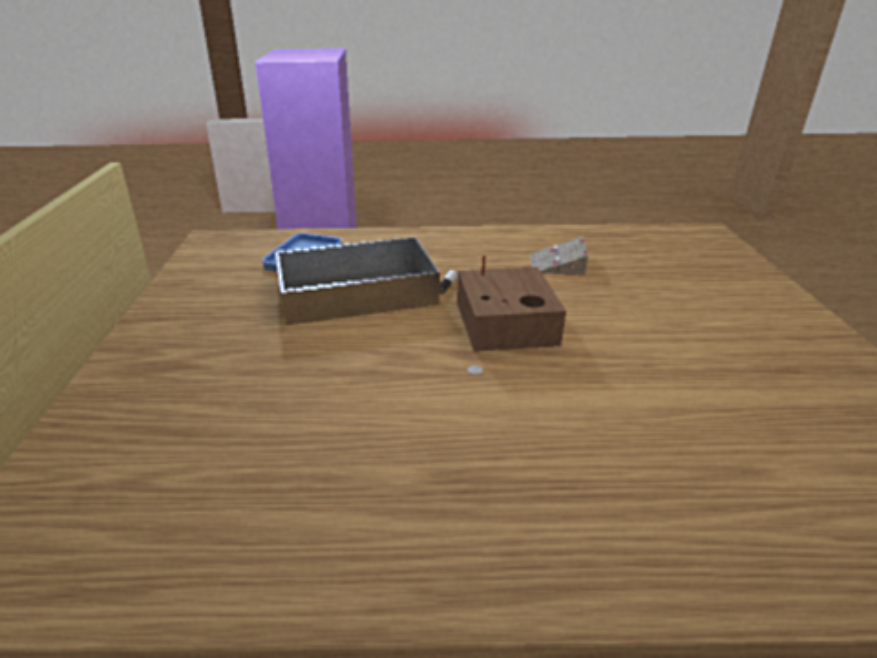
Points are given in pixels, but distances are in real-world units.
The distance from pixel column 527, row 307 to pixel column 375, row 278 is 32.5 cm.
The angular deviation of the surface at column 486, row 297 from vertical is 90°.
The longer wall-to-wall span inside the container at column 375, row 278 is 25.1 cm.
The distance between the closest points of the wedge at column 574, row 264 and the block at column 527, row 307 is 10.0 cm.
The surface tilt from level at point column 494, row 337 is 90°.
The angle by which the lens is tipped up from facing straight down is 59°.
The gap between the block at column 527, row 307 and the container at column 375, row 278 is 3.0 cm.
